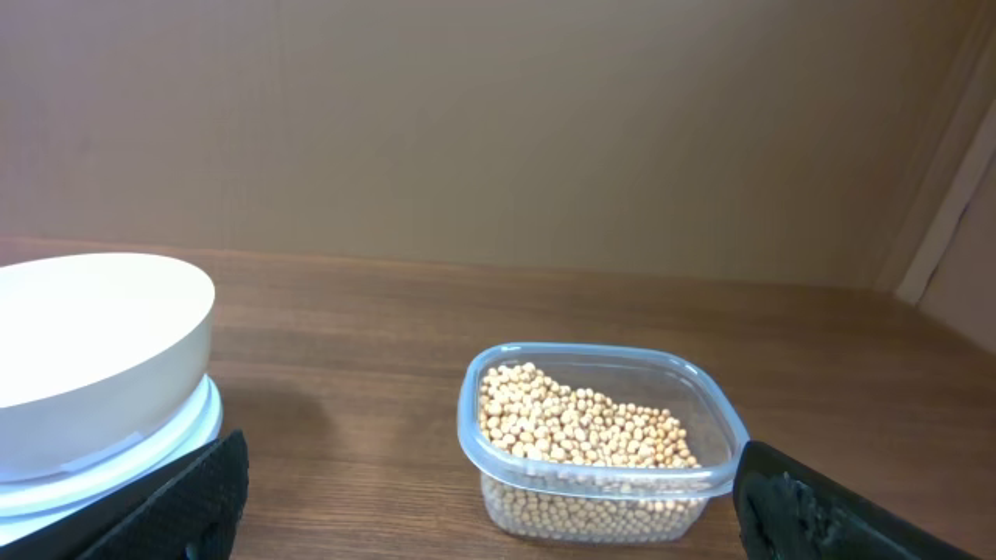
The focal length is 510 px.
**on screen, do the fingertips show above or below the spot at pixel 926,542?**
above

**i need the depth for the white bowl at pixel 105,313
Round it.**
roughly 35 cm

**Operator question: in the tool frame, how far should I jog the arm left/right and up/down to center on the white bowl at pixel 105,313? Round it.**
left 27 cm, down 9 cm

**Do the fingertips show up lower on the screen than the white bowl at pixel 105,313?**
yes

